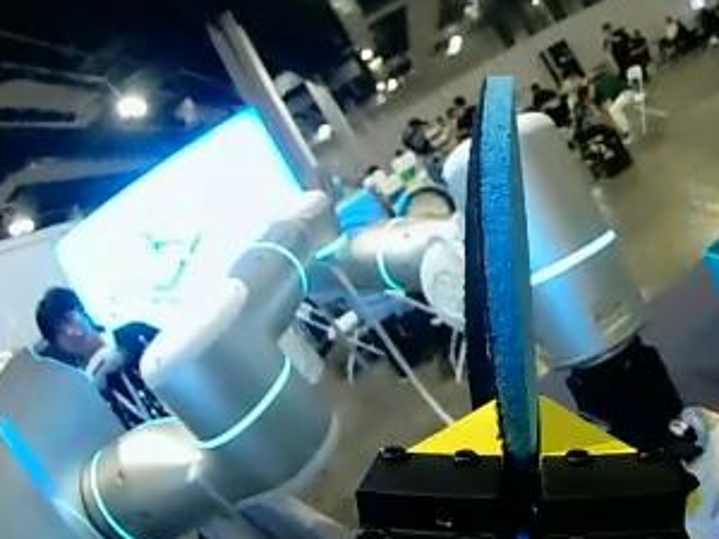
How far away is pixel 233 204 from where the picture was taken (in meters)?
1.960

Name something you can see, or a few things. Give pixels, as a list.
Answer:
- insole (497,250)

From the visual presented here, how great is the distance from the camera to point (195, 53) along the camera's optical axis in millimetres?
5920

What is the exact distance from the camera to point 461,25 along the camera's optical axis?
6414 mm

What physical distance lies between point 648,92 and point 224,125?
574.7cm

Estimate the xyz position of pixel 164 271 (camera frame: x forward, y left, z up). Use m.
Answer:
(1.901, 0.785, -0.026)

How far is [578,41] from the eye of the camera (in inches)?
233.47

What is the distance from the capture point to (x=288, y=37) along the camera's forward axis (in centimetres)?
643.7

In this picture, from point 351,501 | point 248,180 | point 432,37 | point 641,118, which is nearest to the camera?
point 248,180

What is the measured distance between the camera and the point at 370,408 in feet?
12.127

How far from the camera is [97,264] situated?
1830 millimetres

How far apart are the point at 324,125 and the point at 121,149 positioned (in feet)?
9.377

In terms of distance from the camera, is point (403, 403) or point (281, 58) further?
point (281, 58)

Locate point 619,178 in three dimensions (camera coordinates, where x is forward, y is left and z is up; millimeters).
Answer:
(4404, -2520, 886)

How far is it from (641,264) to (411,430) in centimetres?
177.3

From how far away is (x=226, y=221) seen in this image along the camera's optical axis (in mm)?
1954

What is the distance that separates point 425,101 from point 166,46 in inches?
140.31
